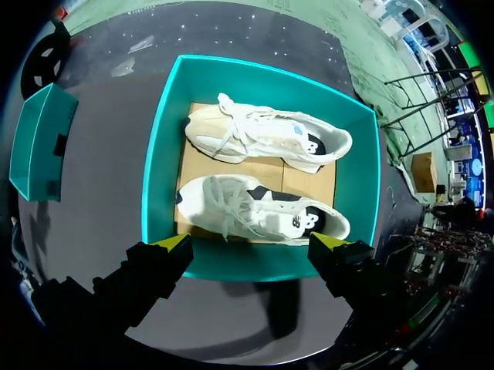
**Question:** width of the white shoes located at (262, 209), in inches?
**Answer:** 3.3 in

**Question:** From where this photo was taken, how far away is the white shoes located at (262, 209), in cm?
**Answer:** 22.6 cm

